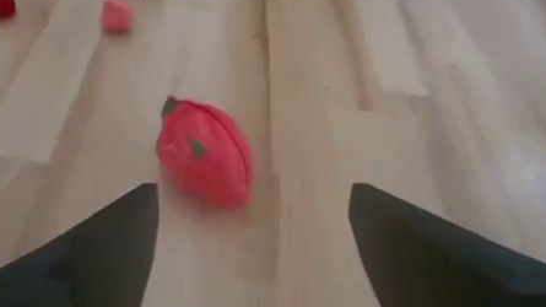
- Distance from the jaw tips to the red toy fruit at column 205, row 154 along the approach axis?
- 9.5 cm
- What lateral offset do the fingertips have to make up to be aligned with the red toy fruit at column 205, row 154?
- left 2.0 cm
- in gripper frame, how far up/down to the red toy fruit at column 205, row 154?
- down 3.1 cm
